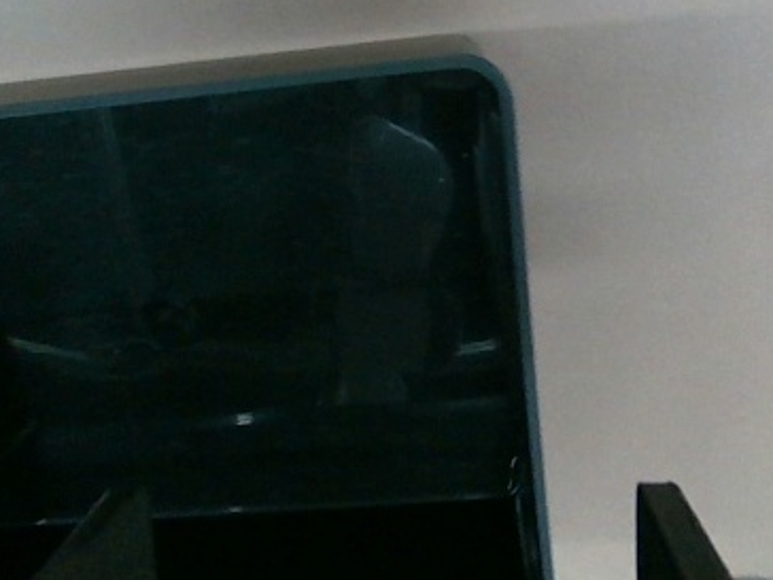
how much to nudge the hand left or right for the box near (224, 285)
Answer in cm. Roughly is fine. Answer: 9 cm to the left, approximately.
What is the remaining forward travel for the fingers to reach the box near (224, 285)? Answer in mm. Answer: 206 mm from the fingertips.
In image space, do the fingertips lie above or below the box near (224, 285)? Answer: The fingertips appear below the box near (224, 285) in the image.
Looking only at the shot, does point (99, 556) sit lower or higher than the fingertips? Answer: In the shot, point (99, 556) appears lower than the fingertips.
